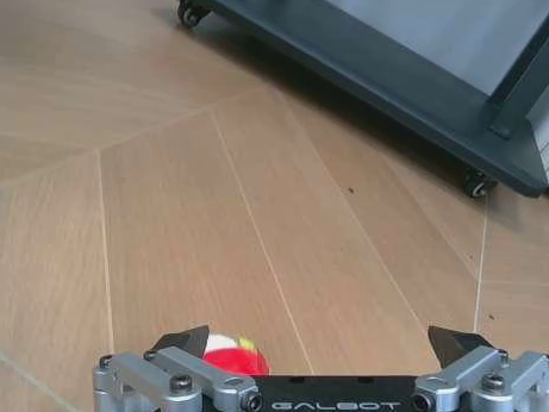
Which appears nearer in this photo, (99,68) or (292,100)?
(99,68)

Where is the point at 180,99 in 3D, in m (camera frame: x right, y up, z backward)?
(-0.118, 0.134, -0.600)

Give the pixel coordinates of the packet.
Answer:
(232, 359)

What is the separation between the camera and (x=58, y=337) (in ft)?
0.945

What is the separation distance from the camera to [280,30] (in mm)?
722

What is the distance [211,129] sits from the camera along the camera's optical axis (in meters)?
0.575

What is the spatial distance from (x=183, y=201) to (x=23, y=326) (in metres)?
0.188

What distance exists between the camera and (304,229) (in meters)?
0.486

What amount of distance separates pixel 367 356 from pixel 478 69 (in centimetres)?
86.6

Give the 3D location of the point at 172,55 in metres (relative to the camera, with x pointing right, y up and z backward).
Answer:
(-0.149, 0.219, -0.699)

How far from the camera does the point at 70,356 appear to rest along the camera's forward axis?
28.2cm

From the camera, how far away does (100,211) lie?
38.9cm

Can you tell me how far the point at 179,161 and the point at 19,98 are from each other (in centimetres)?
16.1

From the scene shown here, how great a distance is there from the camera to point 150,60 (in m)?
0.658

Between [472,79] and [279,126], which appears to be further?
[472,79]

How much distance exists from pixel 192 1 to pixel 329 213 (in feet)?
1.568

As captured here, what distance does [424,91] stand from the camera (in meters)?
0.794

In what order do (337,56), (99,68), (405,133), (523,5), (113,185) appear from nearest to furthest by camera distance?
(113,185) → (99,68) → (337,56) → (405,133) → (523,5)
